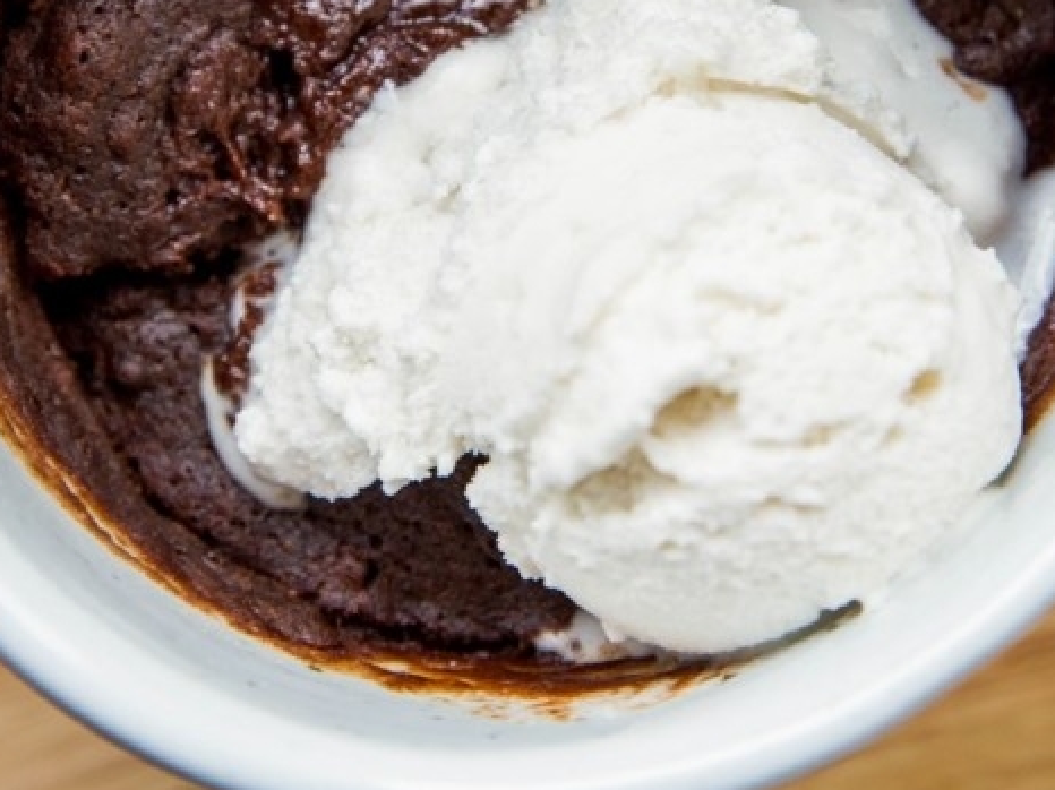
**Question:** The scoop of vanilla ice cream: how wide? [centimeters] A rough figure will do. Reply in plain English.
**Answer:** It measures about 5 cm.

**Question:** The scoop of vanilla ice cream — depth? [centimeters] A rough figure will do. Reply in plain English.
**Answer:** Maybe 19 cm.

